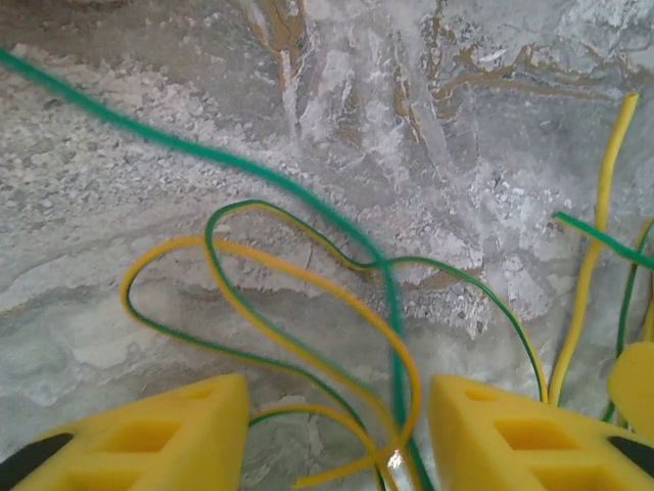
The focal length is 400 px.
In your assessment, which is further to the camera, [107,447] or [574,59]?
[574,59]

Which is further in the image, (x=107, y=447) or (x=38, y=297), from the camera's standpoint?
(x=38, y=297)

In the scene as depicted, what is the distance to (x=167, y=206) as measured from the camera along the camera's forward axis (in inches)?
3.67

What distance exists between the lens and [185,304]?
9.3cm

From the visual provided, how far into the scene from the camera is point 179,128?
9.5 centimetres

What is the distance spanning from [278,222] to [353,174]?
24 millimetres

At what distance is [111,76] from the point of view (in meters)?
0.092

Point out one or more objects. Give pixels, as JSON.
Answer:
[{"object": "plain green strand", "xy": [255, 169]}]

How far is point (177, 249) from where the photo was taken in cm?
9.3

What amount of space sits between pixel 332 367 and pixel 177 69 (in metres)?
0.082

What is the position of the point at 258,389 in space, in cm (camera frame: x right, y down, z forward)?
(-1.8, 3.4, 9.6)

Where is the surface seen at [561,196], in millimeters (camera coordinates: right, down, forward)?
(71, -15, 123)

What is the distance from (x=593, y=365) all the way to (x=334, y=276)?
0.087 metres

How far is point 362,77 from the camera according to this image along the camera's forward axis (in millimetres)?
108

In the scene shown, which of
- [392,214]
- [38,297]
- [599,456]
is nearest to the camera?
[599,456]

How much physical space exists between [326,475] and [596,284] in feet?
0.324

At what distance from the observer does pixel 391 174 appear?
0.356 feet

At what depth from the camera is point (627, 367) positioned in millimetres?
103
